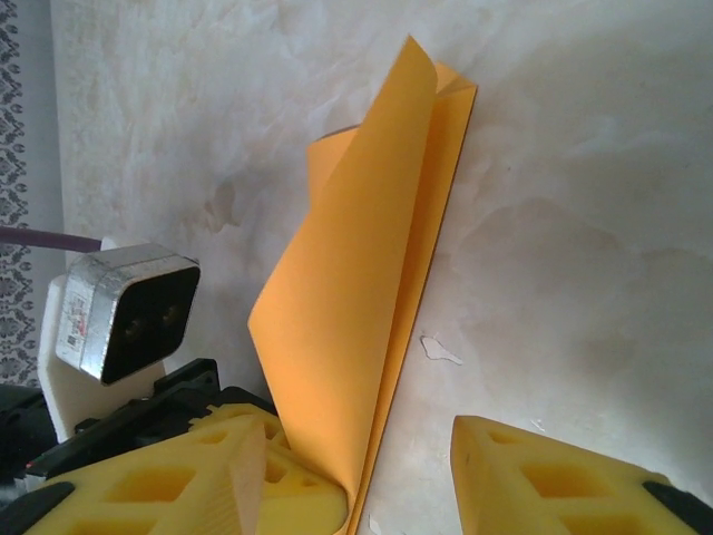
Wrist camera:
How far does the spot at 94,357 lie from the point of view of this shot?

14.9 centimetres

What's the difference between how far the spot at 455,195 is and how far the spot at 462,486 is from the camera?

4.6 centimetres

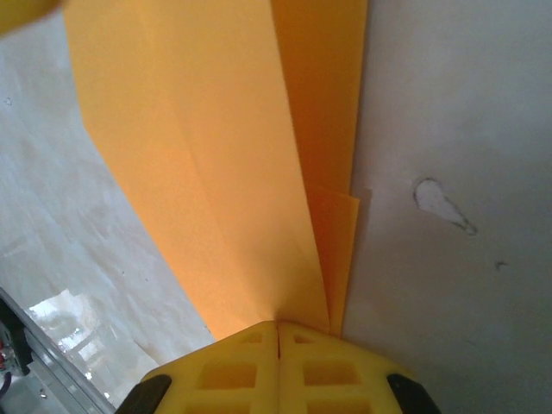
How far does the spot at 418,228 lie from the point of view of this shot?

6.2 centimetres

